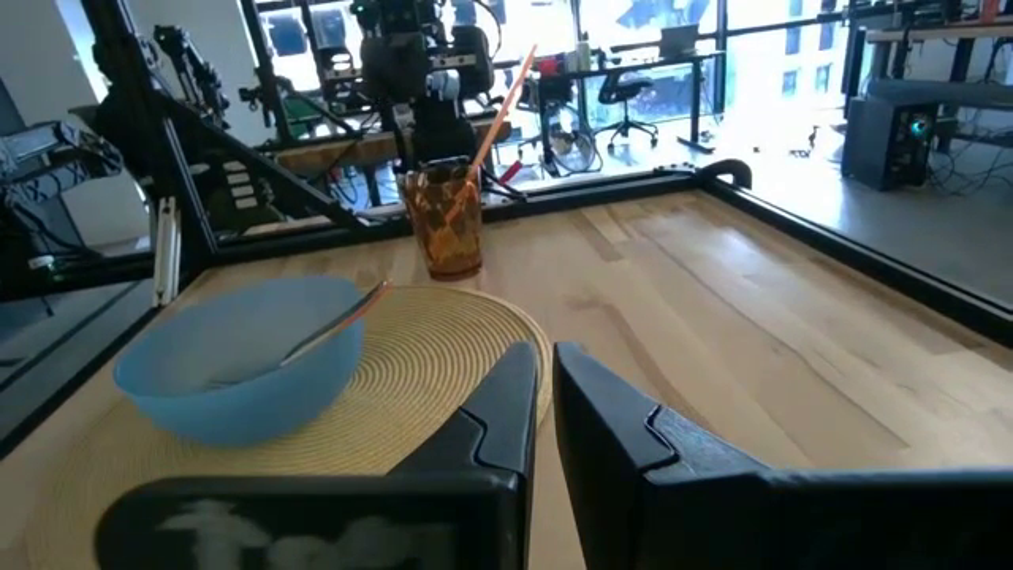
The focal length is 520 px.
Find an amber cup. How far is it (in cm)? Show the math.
Location: (437, 189)
Opposite edges: (437, 167), (448, 278)
Apparent span = sqrt((448 - 437)^2 + (278 - 167)^2) = 112 px
Actual span: about 12.3 cm
Distance from the camera = focal length * actual span / apparent span = 520 * 12.3 / 112 = 57.1 cm
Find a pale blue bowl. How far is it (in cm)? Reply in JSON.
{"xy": [227, 339], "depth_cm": 42.7}
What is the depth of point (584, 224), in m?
0.686
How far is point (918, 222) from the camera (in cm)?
253.7
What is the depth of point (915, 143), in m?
2.877
